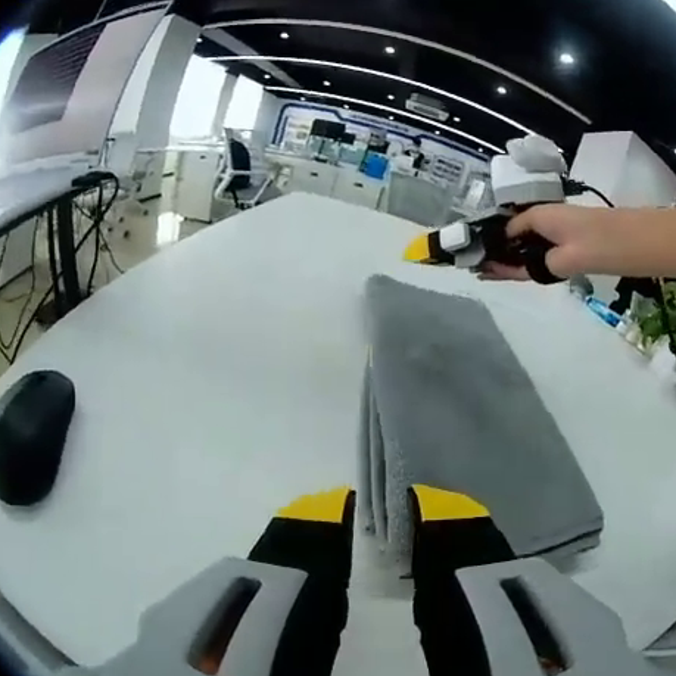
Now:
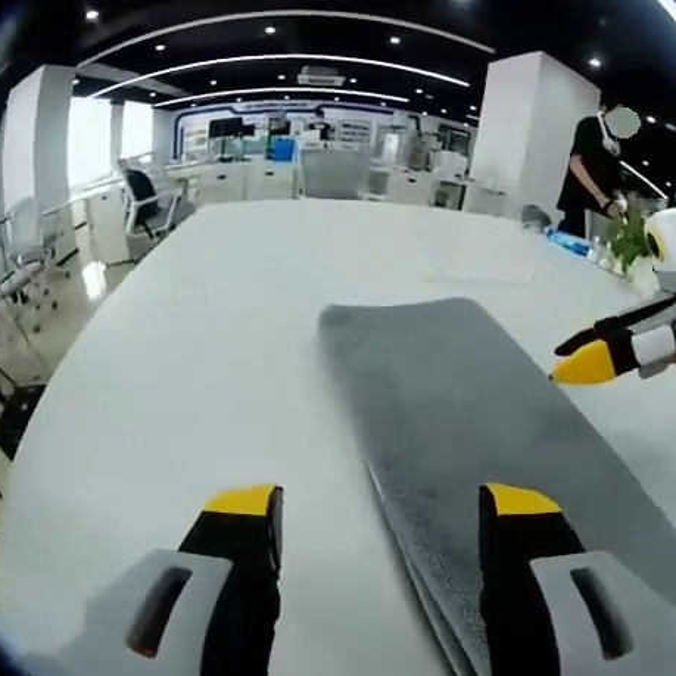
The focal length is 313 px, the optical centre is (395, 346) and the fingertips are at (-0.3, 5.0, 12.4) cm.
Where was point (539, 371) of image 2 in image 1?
[524, 375]
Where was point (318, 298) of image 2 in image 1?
[371, 271]
